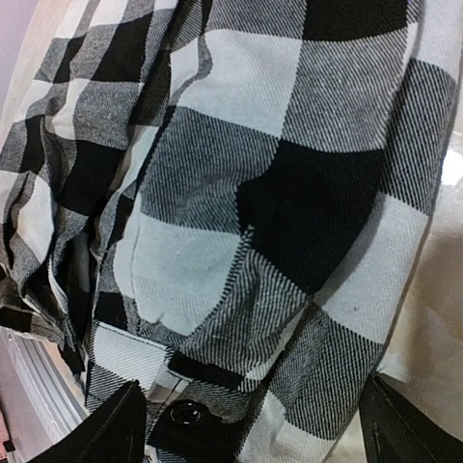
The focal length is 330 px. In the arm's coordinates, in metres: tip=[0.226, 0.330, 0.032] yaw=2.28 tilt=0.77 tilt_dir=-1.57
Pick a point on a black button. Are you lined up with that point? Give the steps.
Black button: pixel (186, 412)
Where the gripper would land if lowered vertically: (261, 394)
Gap right in the picture ≈ -0.023 m
Gap up in the picture ≈ -0.009 m
Picture right, in the arm's axes = (cos(yaw), sin(yaw)) = (cos(2.28), sin(2.28)) = (-0.651, 0.759)
Picture up, in the arm's axes = (-sin(yaw), cos(yaw)) = (-0.759, -0.651)
Move = gap right · picture right + gap up · picture up = -0.023 · (-0.651, 0.759) + (-0.009) · (-0.759, -0.651) = (0.022, -0.012) m
New position = tip + move = (0.226, 0.330) + (0.022, -0.012) = (0.248, 0.318) m
Distance to move = √(0.022² + (-0.012)²) = 0.025 m
Lined up (within 0.02 m)? 0.025 ≥ 0.02, so no
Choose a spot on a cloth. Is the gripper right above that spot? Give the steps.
Cloth: pixel (244, 151)
Where the gripper would land if lowered vertically: (261, 394)
Gap right in the picture ≈ -0.002 m
Gap up in the picture ≈ 0.076 m
Picture right, in the arm's axes = (cos(yaw), sin(yaw)) = (cos(2.28), sin(2.28)) = (-0.651, 0.759)
Picture up, in the arm's axes = (-sin(yaw), cos(yaw)) = (-0.759, -0.651)
Move = gap right · picture right + gap up · picture up = -0.002 · (-0.651, 0.759) + 0.076 · (-0.759, -0.651) = (-0.056, -0.051) m
New position = tip + move = (0.226, 0.330) + (-0.056, -0.051) = (0.170, 0.279) m
Distance to move = √((-0.056)² + (-0.051)²) = 0.076 m
Lined up (within 0.02 m)? 0.076 ≥ 0.02, so no
